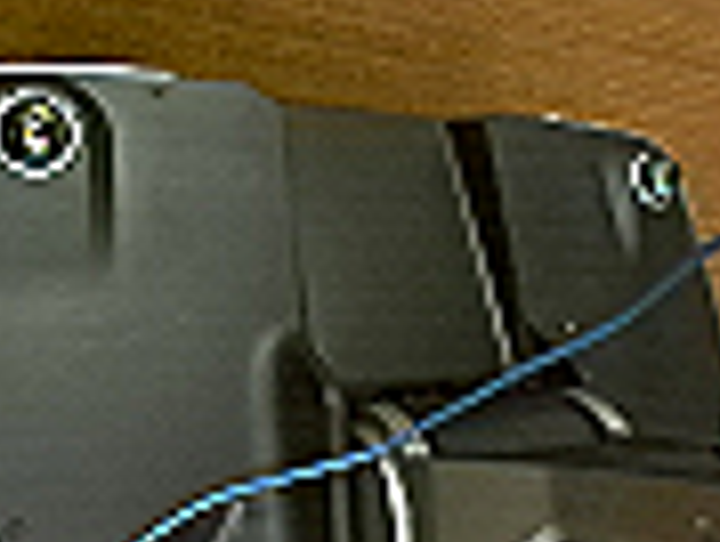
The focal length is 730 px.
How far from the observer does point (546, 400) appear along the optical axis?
19.20 inches

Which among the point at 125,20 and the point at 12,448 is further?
the point at 125,20

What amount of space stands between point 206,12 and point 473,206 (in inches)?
15.45

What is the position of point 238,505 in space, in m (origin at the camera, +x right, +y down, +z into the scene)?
(-0.074, 0.141, 0.451)

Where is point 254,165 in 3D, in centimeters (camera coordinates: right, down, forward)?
(-7.7, -7.7, 52.9)

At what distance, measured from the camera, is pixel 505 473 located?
1.219 ft

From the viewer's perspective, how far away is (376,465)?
1.395 feet

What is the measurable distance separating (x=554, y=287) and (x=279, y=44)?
16.77 inches

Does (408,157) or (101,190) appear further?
(408,157)

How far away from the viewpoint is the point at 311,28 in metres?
0.846

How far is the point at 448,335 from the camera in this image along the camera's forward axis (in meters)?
0.599

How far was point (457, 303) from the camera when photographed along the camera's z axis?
61.5cm

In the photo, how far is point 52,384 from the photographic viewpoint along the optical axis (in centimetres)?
43.8

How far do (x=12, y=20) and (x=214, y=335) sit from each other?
1.506 ft

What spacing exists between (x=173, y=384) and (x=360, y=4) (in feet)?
1.925

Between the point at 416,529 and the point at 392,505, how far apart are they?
1.8 cm

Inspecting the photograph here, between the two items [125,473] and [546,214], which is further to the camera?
[546,214]

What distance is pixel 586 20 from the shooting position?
1020 mm

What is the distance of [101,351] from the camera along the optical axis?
45.3cm

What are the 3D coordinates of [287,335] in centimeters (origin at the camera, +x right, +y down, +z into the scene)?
(-4.9, 4.3, 49.7)

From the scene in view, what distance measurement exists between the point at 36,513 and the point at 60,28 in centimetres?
52.8

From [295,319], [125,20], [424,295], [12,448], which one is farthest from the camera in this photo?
[125,20]

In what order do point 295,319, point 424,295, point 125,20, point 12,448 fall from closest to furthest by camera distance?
point 12,448, point 295,319, point 424,295, point 125,20
